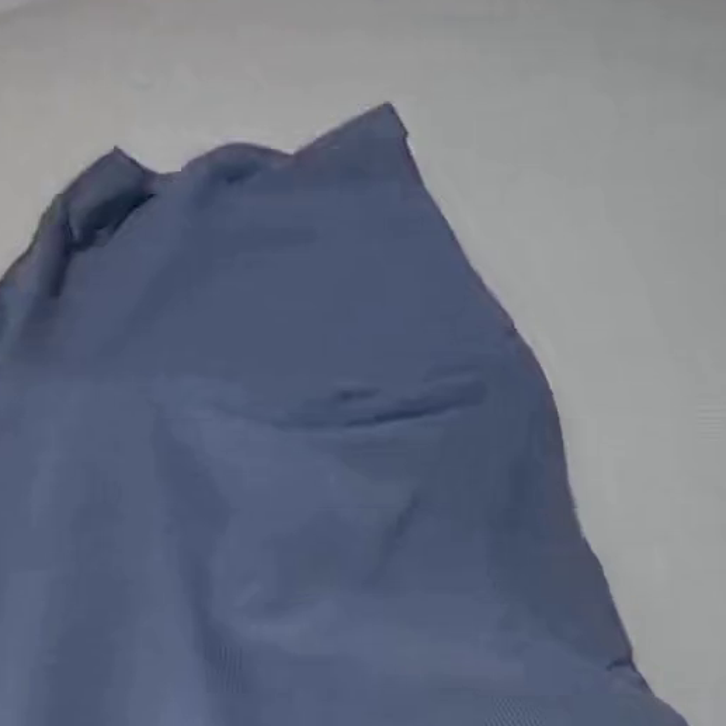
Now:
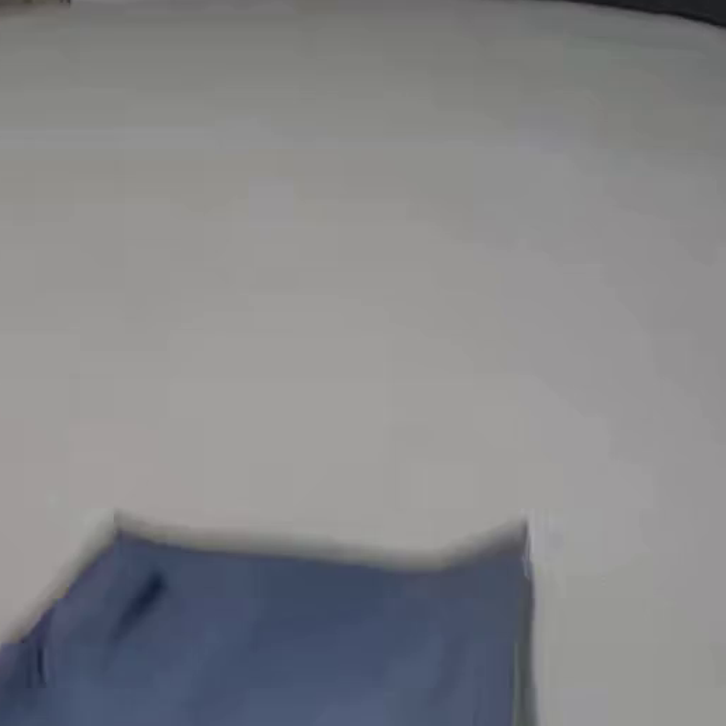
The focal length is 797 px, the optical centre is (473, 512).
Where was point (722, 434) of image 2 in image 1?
[612, 228]
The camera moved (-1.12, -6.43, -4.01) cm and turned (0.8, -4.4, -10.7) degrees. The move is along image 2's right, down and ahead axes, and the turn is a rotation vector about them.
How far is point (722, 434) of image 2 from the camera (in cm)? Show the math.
Same point in image 1: (612, 228)
Lens distortion: too large to triangulate
Estimated depth ≈ 35.6 cm
